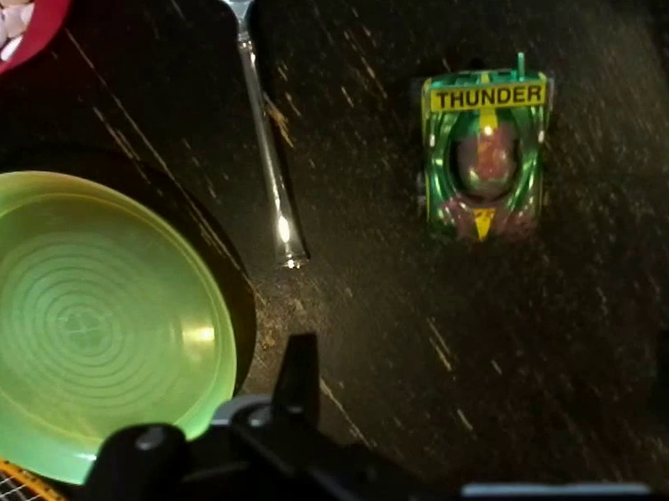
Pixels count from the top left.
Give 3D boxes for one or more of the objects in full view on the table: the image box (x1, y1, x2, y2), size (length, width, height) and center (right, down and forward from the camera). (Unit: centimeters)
- green toy car: [420, 54, 554, 241], [7.4, 5.2, 4.9], [6.6, -4.3, 27.5] cm

